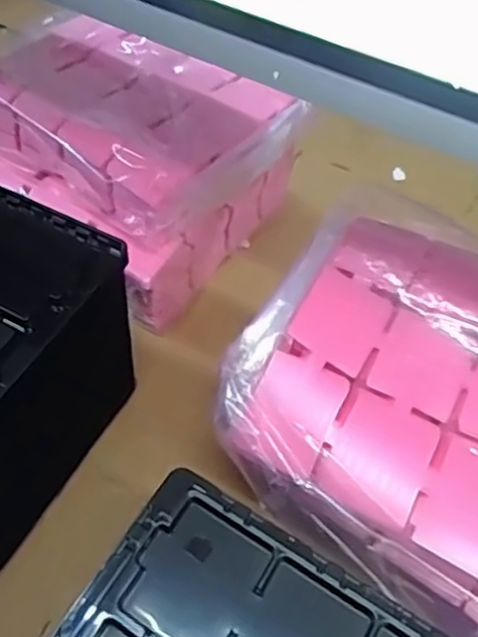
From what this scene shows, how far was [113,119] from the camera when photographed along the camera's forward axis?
72.5 cm

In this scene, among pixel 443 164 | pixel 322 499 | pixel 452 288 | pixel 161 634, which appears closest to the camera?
pixel 161 634

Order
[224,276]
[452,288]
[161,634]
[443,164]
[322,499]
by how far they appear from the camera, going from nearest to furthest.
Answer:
[161,634], [322,499], [452,288], [224,276], [443,164]

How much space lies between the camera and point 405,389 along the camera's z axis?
23.24 inches

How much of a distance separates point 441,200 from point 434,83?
64.9cm

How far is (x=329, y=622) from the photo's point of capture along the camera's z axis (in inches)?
19.60

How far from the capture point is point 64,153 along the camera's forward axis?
0.742 meters

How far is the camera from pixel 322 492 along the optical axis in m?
0.545

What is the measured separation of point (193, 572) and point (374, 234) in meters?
0.356

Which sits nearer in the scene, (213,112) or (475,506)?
(475,506)

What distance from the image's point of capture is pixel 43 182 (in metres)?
0.794

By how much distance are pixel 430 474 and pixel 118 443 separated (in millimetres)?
368

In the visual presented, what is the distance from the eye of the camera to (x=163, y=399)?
795 mm

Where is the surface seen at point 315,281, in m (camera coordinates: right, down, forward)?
(0.072, -0.036, 0.633)

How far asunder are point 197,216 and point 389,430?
330 millimetres

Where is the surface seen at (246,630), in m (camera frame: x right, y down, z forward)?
(0.005, 0.222, 0.495)

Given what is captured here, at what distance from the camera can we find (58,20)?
33.17 inches

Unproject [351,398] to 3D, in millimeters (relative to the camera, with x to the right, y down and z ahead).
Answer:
(96, 68, 582)

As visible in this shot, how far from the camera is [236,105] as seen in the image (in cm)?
75.9

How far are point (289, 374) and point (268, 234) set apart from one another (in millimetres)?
377

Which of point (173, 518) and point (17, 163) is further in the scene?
point (17, 163)

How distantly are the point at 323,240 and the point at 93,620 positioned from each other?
383mm
